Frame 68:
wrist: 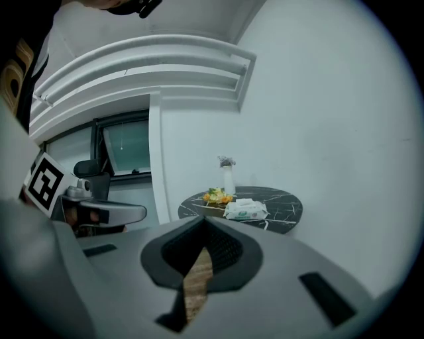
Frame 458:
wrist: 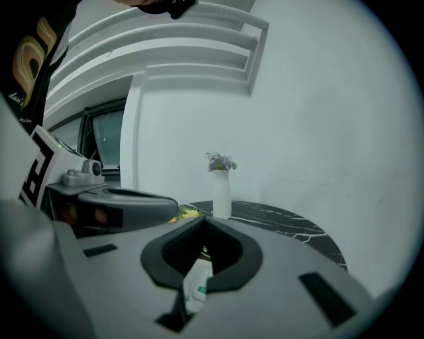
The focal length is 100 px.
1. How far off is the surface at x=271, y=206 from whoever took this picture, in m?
I'd estimate 0.535 metres.
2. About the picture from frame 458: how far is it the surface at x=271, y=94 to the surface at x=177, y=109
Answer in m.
I'd say 0.681 metres.
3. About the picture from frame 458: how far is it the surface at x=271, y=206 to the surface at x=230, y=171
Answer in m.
The distance is about 0.375 metres.
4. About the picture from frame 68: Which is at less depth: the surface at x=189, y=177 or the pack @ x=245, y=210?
The pack @ x=245, y=210, I think.
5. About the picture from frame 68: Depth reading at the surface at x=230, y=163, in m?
Close to 0.796 metres.
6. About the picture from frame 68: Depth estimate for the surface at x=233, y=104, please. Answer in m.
Approximately 1.129 metres.
